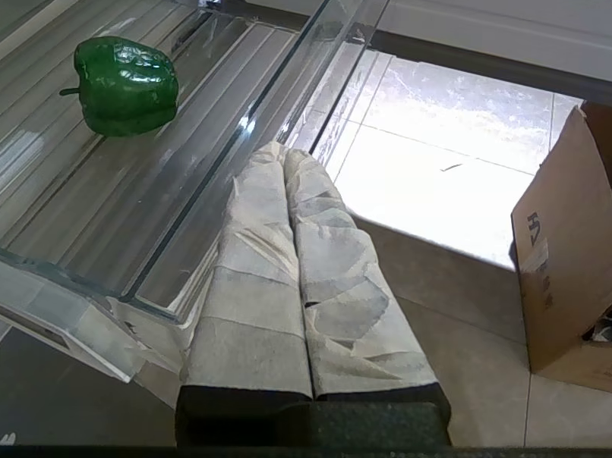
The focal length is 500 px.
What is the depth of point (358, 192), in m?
1.508
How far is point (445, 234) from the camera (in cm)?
140.2
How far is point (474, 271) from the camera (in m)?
1.322
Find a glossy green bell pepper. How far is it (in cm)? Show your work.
Pixel: (126, 86)
Opposite edges: (77, 74), (177, 108)
Apparent size = sqrt((177 - 77)**2 + (108 - 74)**2) = 106 px
Physical size ~ 8.2 cm
Distance from the camera = focal length * physical size / apparent size = 500 * 8.2 / 106 = 38.7 cm
